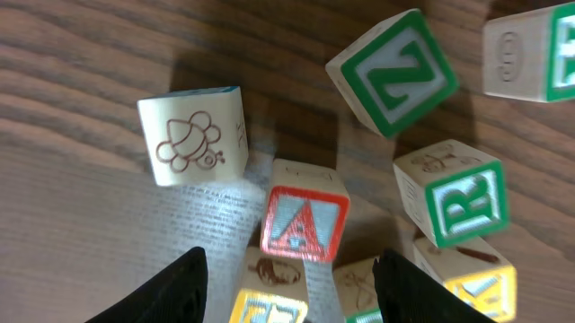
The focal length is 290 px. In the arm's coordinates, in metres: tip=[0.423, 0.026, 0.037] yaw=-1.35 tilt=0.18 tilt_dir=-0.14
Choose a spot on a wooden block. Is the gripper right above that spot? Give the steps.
Wooden block: at (308, 197)
Where the gripper would land: (284, 240)
Gap right in the picture ~ 0.008 m
Gap up in the picture ~ 0.018 m
Picture right, in the arm's axes = (cos(yaw), sin(yaw)) = (cos(-1.35), sin(-1.35)) = (0.219, -0.976)
Picture up, in the arm's axes = (-sin(yaw), cos(yaw)) = (0.976, 0.219)
Move = gap right * picture right + gap up * picture up = 0.008 * (0.219, -0.976) + 0.018 * (0.976, 0.219) = (0.019, -0.004) m
Goal = tip + move = (0.423, 0.026) + (0.019, -0.004) = (0.442, 0.022) m
Distance to move = sqrt(0.019**2 + (-0.004)**2) = 0.019 m
Lined up (within 0.02 m)? 0.019 < 0.02, so yes
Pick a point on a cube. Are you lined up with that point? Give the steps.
Cube: at (272, 286)
Where the gripper would land: (284, 240)
Gap right in the picture ~ -0.004 m
Gap up in the picture ~ -0.025 m
Picture right, in the arm's axes = (cos(yaw), sin(yaw)) = (cos(-1.35), sin(-1.35)) = (0.219, -0.976)
Picture up, in the arm's axes = (-sin(yaw), cos(yaw)) = (0.976, 0.219)
Move = gap right * picture right + gap up * picture up = -0.004 * (0.219, -0.976) + (-0.025) * (0.976, 0.219) = (-0.025, -0.002) m
Goal = tip + move = (0.423, 0.026) + (-0.025, -0.002) = (0.398, 0.024) m
Distance to move = sqrt((-0.025)**2 + (-0.002)**2) = 0.025 m
Lined up (within 0.02 m)? 0.025 >= 0.02, so no
